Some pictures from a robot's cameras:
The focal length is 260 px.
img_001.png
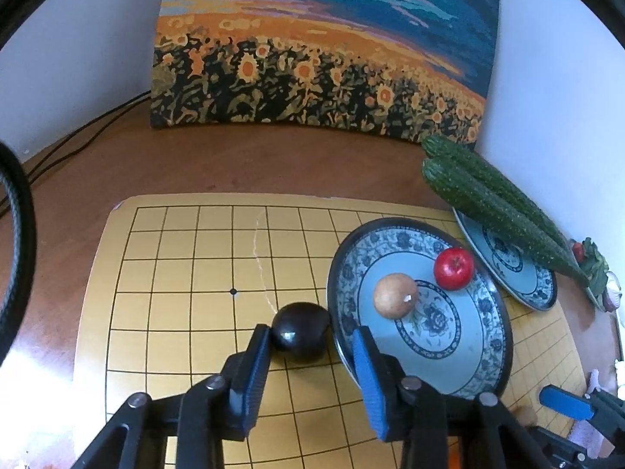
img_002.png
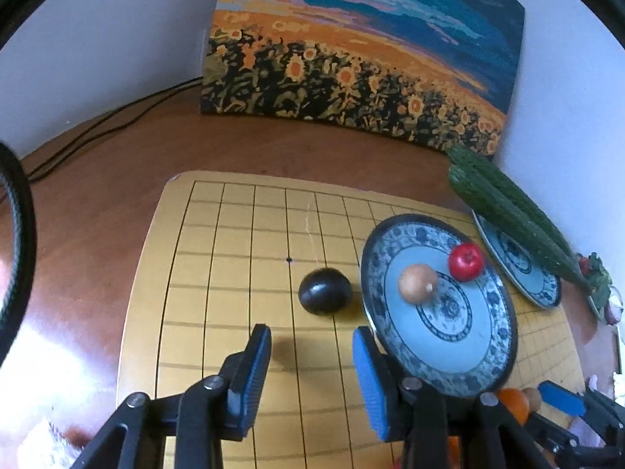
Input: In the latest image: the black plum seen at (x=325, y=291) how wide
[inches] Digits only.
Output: 1.1
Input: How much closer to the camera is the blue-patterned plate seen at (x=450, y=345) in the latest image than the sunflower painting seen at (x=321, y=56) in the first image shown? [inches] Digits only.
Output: 3.0
